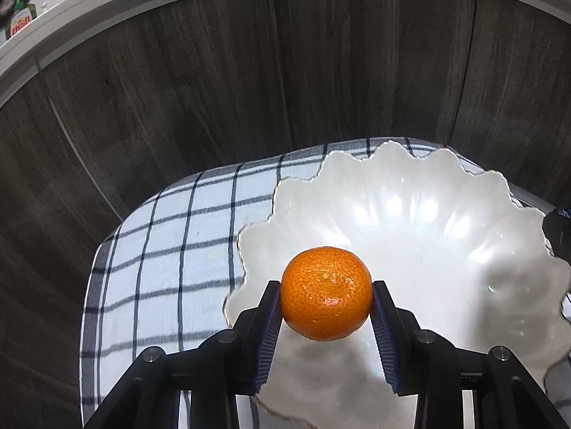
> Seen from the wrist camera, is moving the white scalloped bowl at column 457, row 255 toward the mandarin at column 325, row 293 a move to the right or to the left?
Left
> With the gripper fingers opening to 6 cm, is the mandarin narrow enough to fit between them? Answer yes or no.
Yes
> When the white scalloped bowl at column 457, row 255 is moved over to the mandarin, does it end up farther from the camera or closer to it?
Closer
